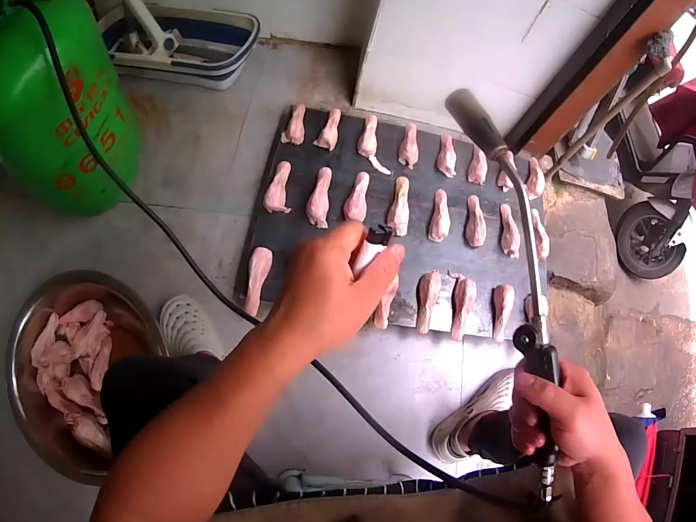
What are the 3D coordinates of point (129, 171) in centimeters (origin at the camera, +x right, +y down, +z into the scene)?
(-51.9, -21.0, 80.1)

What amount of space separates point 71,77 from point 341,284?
553 mm

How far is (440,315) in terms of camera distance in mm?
832

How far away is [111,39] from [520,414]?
4.254ft

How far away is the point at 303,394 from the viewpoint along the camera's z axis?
709mm

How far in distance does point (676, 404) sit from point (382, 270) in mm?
2316

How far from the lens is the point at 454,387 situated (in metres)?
0.814

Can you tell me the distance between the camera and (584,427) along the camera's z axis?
0.250 m

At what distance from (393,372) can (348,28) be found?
0.950 meters

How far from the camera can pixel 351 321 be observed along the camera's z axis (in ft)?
0.966

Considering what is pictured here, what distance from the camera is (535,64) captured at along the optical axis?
724mm

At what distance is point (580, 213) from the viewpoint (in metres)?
1.118

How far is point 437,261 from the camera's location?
2.776 ft

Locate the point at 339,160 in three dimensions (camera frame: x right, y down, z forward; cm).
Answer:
(-2.1, -23.5, 89.3)

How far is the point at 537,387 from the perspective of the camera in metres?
0.275

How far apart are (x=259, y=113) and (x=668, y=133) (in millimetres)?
1771

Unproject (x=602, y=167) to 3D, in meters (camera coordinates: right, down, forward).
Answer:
(0.909, -0.339, 1.157)
